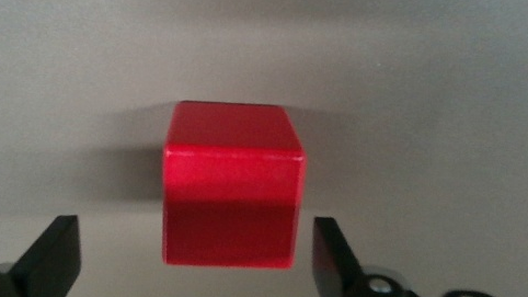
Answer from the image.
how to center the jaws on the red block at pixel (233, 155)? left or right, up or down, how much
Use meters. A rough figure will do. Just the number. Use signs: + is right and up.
(0.01, 0.04)
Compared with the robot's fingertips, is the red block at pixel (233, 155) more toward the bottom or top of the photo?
top
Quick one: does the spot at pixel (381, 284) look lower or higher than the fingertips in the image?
lower
